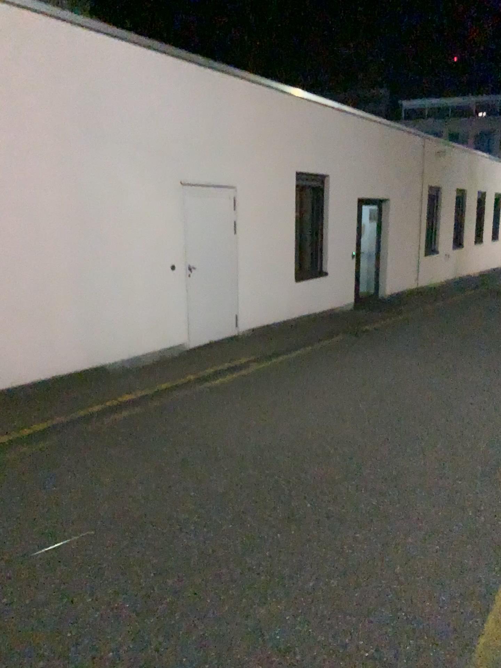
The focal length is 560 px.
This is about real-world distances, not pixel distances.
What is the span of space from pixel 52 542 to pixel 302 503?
135cm

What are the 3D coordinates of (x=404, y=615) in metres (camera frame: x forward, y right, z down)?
(2.24, 0.62, 1.16)

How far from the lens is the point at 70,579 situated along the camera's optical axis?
8.22 ft

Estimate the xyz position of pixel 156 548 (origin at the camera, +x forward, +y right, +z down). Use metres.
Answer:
(2.74, -0.46, 1.09)

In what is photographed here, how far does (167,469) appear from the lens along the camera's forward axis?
3.65 metres

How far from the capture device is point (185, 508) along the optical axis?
3.13m

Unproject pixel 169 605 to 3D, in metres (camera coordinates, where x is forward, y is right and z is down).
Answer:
(2.31, -0.33, 1.16)

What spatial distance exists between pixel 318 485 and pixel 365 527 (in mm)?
530

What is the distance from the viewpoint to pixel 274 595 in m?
2.38

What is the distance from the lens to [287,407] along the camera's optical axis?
4.88 metres

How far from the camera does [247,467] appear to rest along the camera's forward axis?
3674mm

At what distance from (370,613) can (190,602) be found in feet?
2.43

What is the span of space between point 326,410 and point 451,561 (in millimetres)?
2245

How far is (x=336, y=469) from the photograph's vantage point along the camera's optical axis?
11.9ft

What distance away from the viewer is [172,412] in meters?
4.79

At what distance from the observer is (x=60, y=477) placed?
11.7 ft
